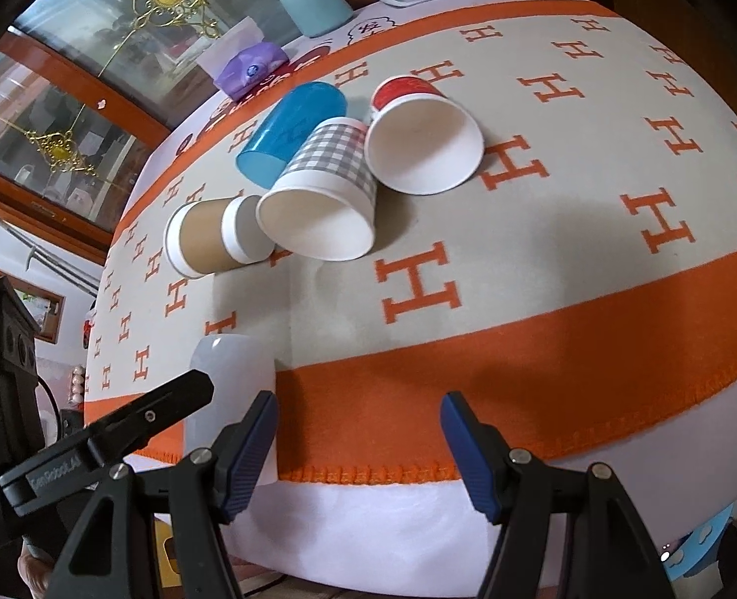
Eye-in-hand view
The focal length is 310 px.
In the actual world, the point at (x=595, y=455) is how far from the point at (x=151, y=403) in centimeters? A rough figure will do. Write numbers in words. Twenty-one centimetres.
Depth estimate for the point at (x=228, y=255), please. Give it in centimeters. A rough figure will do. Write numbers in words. Twenty-one centimetres.
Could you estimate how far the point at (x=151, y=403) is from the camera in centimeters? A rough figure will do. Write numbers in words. Ten centimetres.
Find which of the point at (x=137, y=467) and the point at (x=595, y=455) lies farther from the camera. The point at (x=137, y=467).
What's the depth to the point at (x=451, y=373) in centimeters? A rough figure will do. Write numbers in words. Fifteen centimetres.
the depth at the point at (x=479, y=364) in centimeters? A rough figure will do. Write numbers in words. Fifteen centimetres.
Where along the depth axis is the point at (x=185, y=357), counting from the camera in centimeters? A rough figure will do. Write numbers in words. Twenty-five centimetres.
